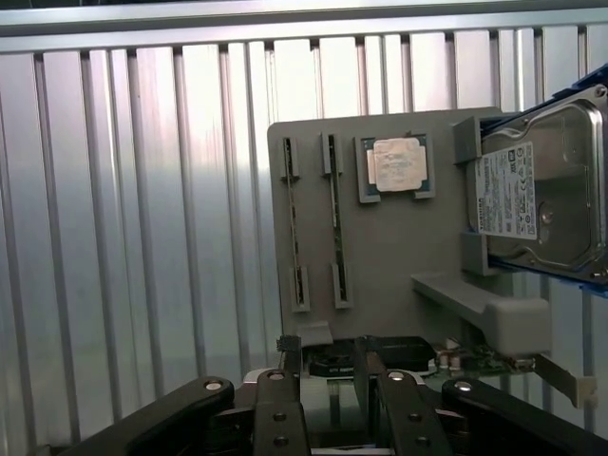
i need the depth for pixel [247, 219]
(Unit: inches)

13.1 in

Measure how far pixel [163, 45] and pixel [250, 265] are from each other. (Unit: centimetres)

20.7 cm

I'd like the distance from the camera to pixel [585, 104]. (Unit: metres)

0.190 m

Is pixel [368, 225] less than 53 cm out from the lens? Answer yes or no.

Yes

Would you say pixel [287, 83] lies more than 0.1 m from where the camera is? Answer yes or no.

Yes

